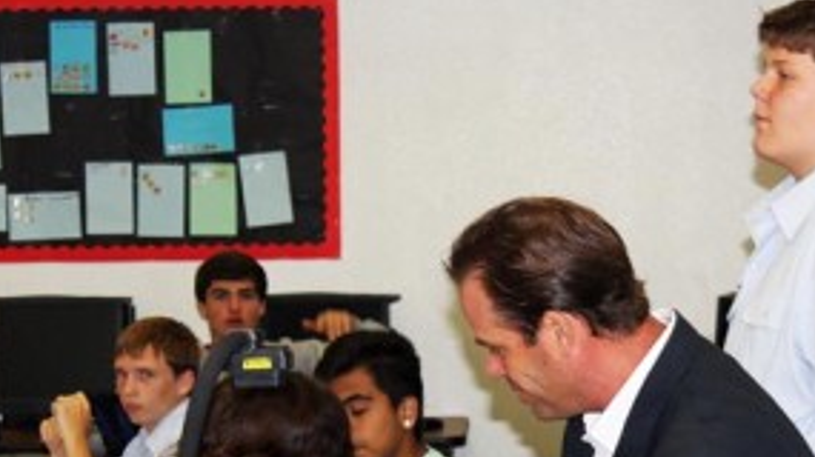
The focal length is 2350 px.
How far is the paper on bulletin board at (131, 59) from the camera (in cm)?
828.9
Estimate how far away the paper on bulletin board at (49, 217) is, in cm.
834.4
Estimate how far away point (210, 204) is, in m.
8.32
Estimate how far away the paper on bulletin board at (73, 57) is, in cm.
828.9
